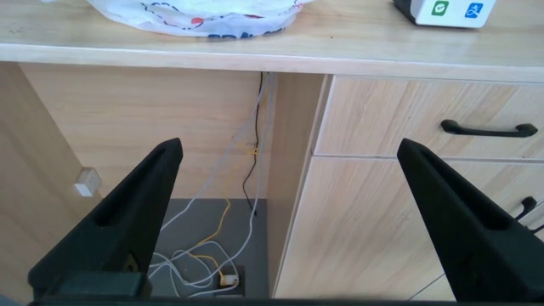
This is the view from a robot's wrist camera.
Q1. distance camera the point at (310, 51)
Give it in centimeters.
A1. 30.2 centimeters

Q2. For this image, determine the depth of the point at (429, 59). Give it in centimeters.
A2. 30.9 centimeters

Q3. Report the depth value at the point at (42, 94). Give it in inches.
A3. 33.6 inches

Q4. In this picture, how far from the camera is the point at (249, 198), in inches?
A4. 48.8 inches

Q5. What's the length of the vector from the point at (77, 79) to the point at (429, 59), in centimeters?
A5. 90.4 centimeters

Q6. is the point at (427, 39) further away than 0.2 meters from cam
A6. yes

